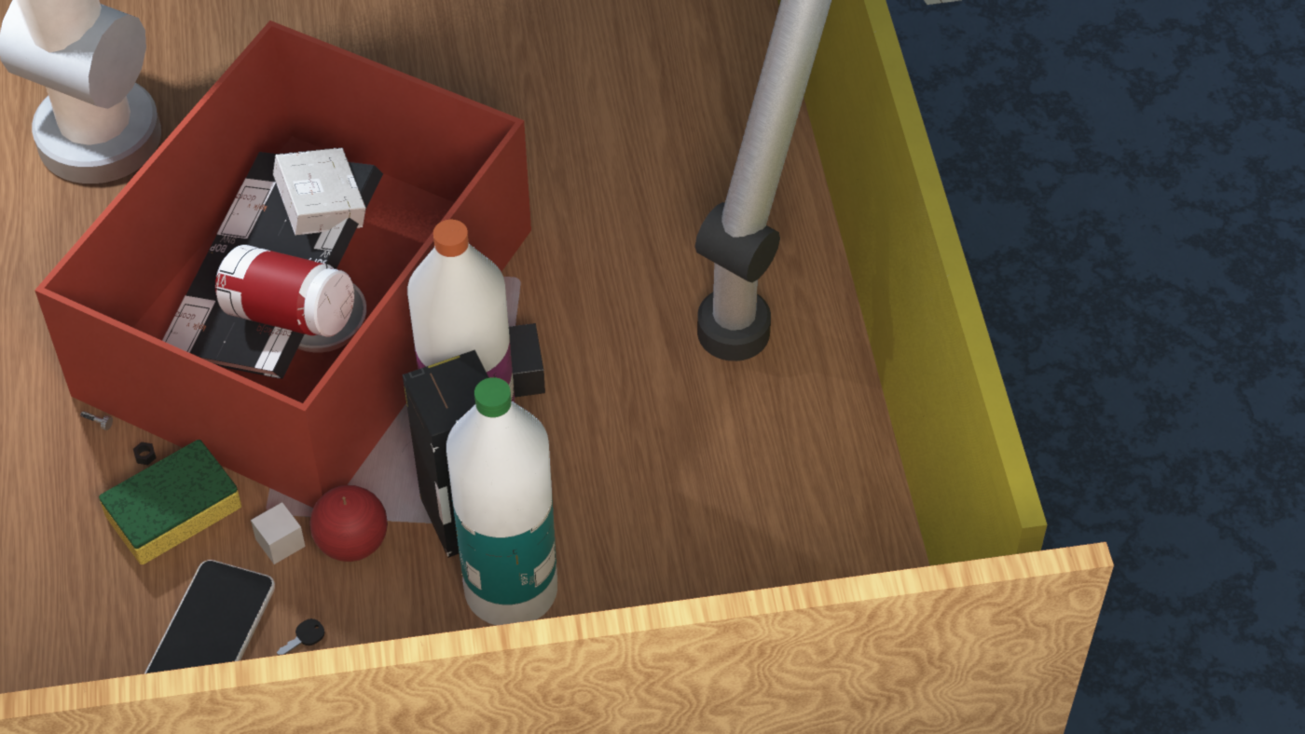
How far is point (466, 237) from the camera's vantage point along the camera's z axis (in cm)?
204.6

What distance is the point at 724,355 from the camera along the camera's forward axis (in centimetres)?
234.2

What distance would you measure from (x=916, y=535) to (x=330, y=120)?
0.766 meters

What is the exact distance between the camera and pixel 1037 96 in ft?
12.359

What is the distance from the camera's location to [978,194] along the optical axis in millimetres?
3643

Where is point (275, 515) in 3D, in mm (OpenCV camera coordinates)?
(-355, 140, 2202)

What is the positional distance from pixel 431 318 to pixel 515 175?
31.3cm

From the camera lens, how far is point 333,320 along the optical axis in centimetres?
223.4

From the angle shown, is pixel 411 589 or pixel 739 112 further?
pixel 739 112

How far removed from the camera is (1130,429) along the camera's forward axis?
3.376 m

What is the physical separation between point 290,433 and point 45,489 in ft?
0.924

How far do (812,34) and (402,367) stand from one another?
52.0 cm

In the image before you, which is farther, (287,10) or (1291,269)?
(1291,269)

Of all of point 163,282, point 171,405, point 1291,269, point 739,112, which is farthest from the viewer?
point 1291,269

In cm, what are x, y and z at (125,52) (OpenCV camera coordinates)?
(-54.3, -32.4, 240.8)

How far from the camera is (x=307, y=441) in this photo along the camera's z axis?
2.150m

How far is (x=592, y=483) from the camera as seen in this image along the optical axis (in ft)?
7.430
